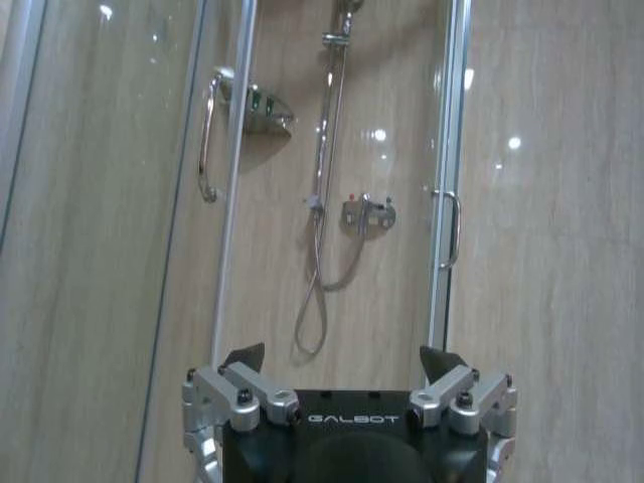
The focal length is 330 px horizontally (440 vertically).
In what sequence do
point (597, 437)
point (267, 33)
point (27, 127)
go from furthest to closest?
point (267, 33) > point (597, 437) > point (27, 127)

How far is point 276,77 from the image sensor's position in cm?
133.5

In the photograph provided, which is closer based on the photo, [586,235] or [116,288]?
[116,288]

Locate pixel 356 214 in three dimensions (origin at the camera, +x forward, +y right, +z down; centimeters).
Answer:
(117.5, 11.1, -8.5)

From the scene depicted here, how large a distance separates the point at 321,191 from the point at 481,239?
22.55 inches

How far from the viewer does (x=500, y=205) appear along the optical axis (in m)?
1.110

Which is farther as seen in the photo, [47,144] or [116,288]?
[116,288]

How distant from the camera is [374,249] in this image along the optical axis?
1158 millimetres

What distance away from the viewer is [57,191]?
644 millimetres

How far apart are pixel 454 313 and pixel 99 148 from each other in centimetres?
105.5

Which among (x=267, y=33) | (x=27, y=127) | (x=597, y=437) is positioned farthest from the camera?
(x=267, y=33)

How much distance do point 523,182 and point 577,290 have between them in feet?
0.993

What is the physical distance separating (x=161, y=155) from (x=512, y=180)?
110.8cm

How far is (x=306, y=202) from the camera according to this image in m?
1.137

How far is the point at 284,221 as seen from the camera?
1.235 meters

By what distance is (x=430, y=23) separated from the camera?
123.9cm

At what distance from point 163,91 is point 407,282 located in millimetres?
866

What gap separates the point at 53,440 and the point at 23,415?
7.4cm

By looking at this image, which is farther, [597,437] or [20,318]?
[597,437]

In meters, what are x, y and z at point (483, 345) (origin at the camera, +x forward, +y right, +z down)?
(1.058, 0.512, 0.241)

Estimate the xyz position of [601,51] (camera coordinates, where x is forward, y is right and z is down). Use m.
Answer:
(1.090, 0.923, -0.489)

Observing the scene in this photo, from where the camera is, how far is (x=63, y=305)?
0.668 metres

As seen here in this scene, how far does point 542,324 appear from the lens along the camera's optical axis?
1.031 meters
